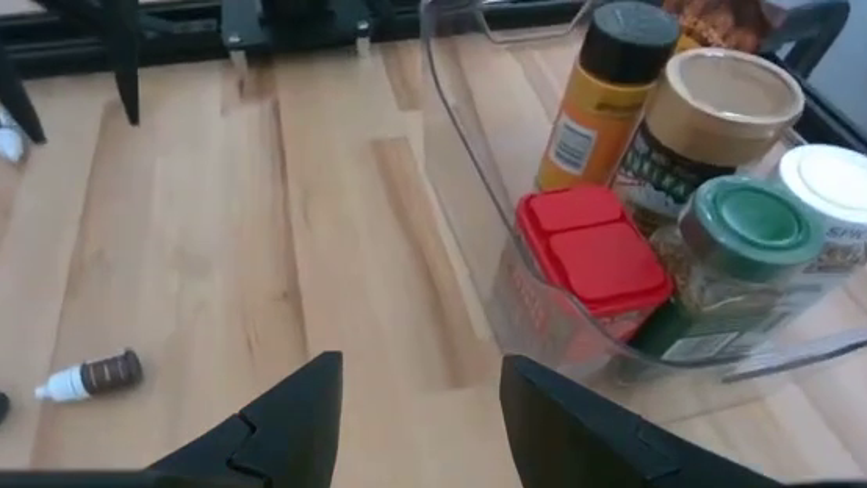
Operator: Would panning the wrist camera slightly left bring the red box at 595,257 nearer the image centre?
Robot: No
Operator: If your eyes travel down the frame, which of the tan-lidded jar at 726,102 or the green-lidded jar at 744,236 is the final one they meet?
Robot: The green-lidded jar
